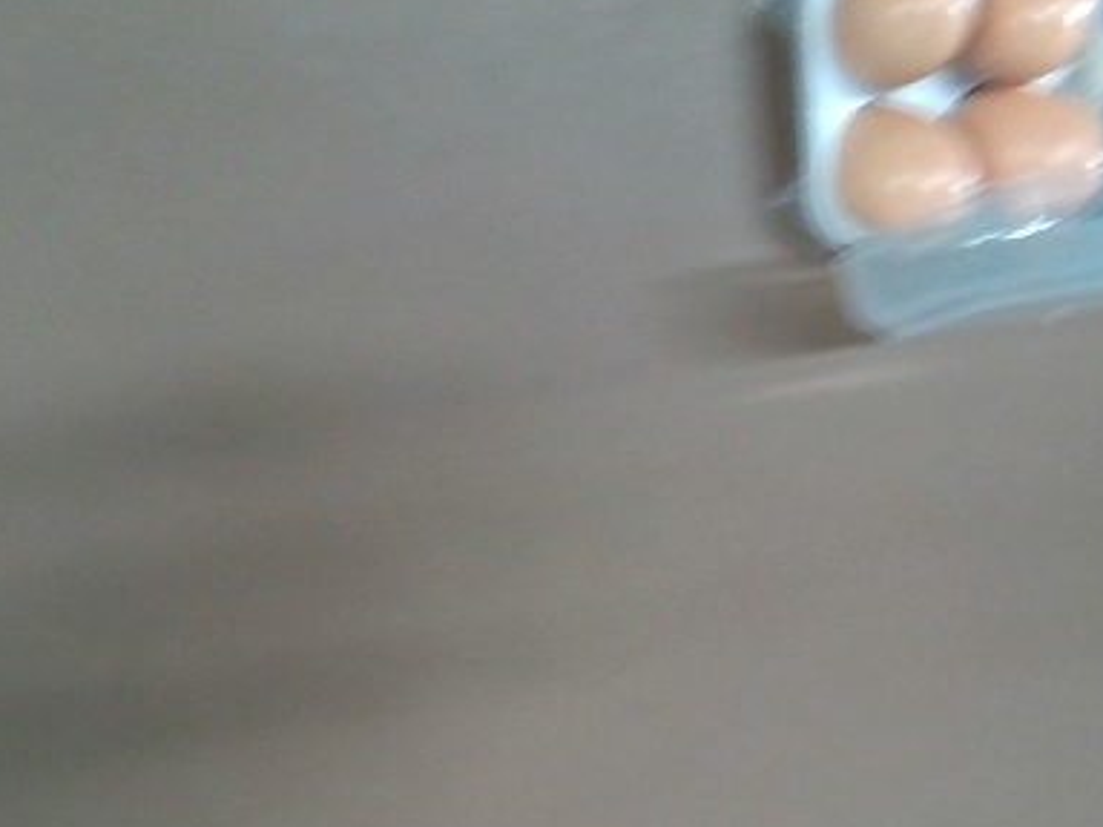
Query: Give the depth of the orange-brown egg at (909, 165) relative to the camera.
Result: 0.367 m
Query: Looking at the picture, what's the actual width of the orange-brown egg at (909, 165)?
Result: 0.043 m
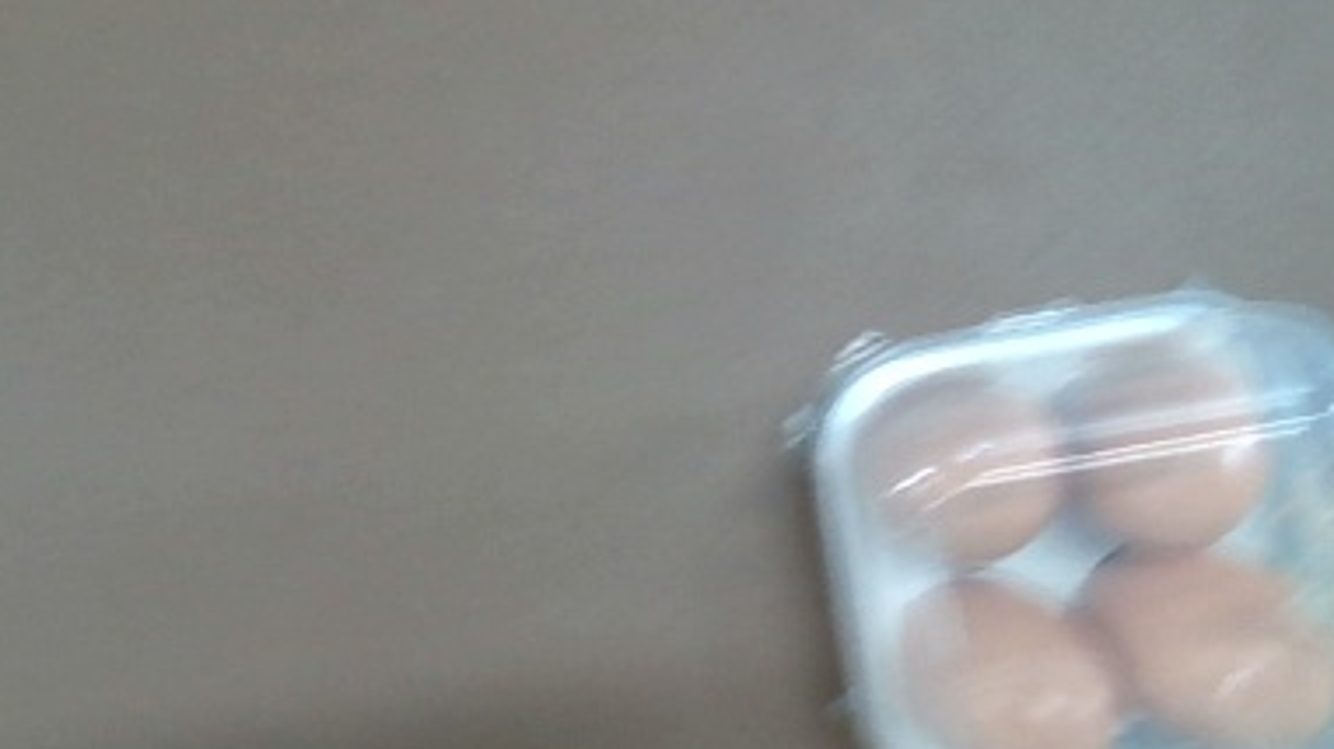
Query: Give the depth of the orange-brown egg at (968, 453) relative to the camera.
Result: 0.279 m
